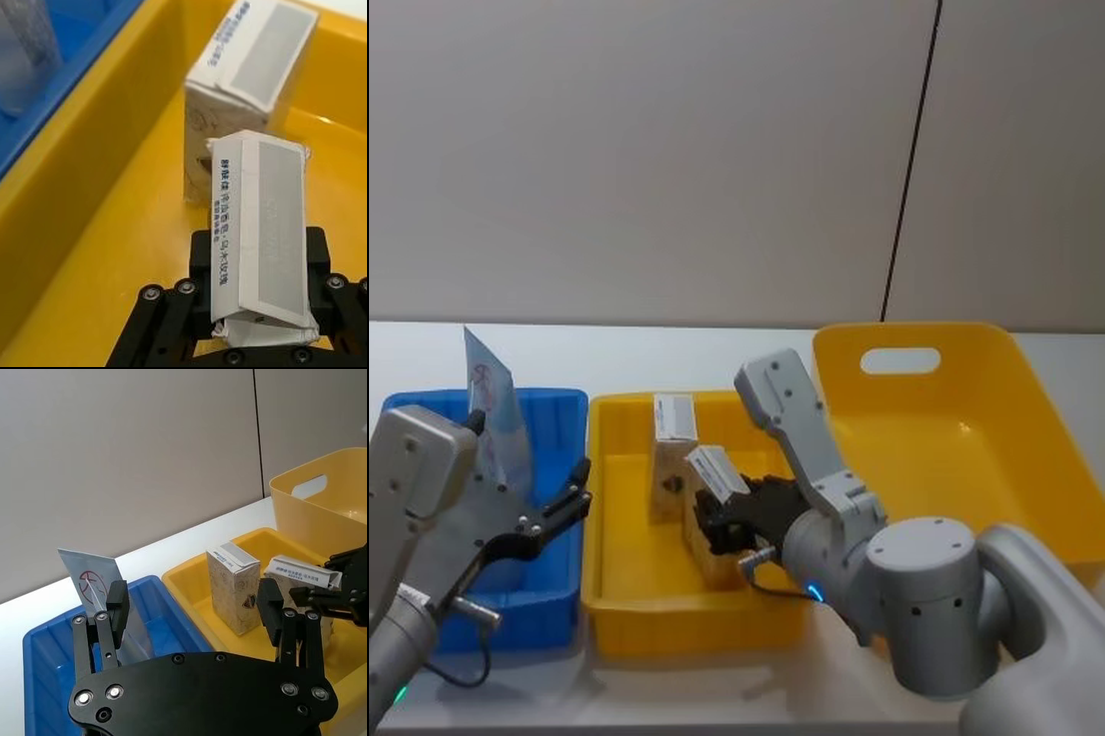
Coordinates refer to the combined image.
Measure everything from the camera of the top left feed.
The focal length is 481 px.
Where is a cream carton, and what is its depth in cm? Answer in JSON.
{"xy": [260, 226], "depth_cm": 15.0}
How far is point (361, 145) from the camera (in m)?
0.28
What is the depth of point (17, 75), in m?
0.25
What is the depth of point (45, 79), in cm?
26.6
